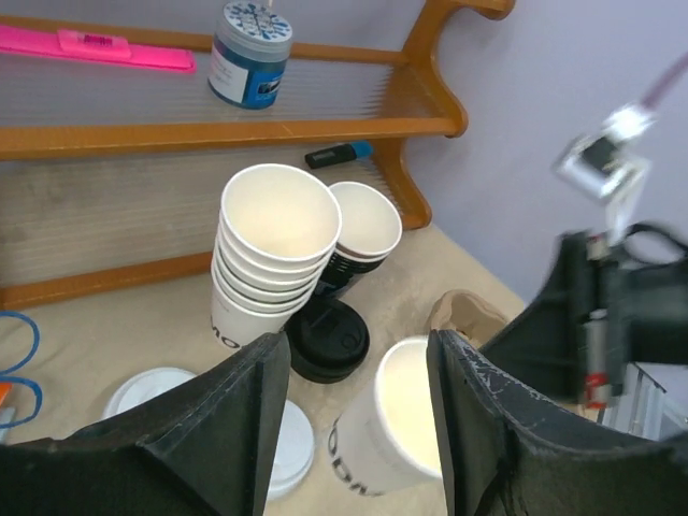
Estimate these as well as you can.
With y growing downward, would a filter keeping objects whose y is smaller than the y of the paper cup at (281, 217) keep the round black plastic lid at (325, 330)? Answer: no
Scanning this photo from top to bottom, which do you reach first, the round black plastic lid at (325, 330) or the paper cup at (281, 217)? Answer: the paper cup
